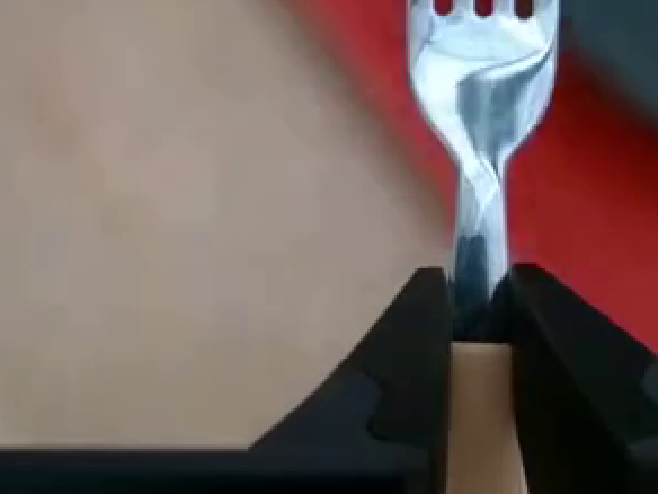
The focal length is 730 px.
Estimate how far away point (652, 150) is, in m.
0.263
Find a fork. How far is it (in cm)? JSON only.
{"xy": [478, 55], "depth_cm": 11.3}
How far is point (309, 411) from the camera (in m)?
0.064
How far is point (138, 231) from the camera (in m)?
0.213
